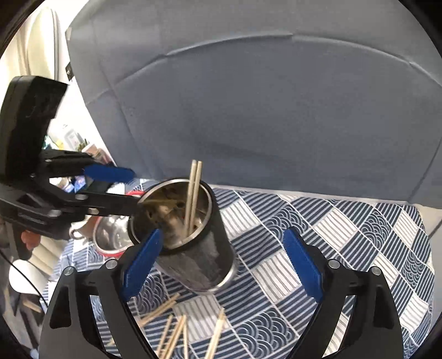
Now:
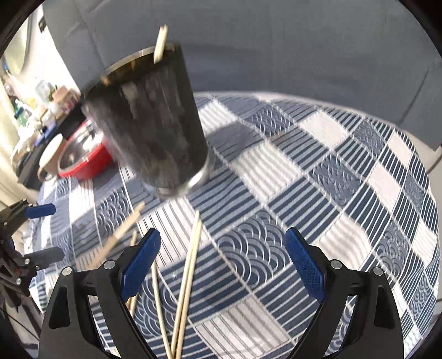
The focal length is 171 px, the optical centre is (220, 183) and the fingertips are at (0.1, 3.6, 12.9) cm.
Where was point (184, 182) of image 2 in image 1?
[213, 284]
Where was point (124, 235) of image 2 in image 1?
[161, 315]
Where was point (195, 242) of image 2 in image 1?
[220, 328]
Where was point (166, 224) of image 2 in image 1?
[197, 312]
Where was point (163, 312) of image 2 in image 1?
out of view
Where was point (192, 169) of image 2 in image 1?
[220, 273]
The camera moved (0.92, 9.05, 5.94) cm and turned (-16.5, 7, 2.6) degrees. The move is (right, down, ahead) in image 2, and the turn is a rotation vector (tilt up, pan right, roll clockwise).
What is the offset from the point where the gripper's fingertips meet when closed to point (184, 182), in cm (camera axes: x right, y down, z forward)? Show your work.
Match in image 1: (213, 284)
Lens distortion: too large to triangulate
Depth ~ 20.7 cm
Right of the camera = (x - centre x) * depth / focal length = (184 - 220) * 20.7 / 171 = -4.4 cm
Down from the camera = (y - centre y) * depth / focal length = (182 - 183) * 20.7 / 171 = -0.1 cm
From the fingertips = (right, down, depth) - fingertips = (-4.4, -0.1, 20.7) - (0.1, 3.6, 12.9) = (-4.5, -3.7, 7.8) cm
Between the fingers? no
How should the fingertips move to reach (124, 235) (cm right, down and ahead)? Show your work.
Match in image 1: (161, 315)
Lens distortion: large, but it mostly cancels out here
Corrected for the turn = (161, 315) rotated by (16.5, -7, -2.6) degrees = (152, 255)
Parallax in x = 152 - 124 = 28 px
Pixels from centre = 152 - 220 = -68 px
Depth = (focal length * move right - pixels from centre * move ahead) / parallax = (171 * 0.92 - (-68) * 5.94) / 28 = (157.32 - (-403.92)) / 28 = 561.24 / 28 = 20.0 cm
Right of the camera ~ -13.1 cm
Down from the camera ~ 7.1 cm
From the fingertips = (right, down, depth) - fingertips = (-13.1, 7.1, 20.0) - (0.1, 3.6, 12.9) = (-13.2, 3.5, 7.1) cm
Between the fingers? no
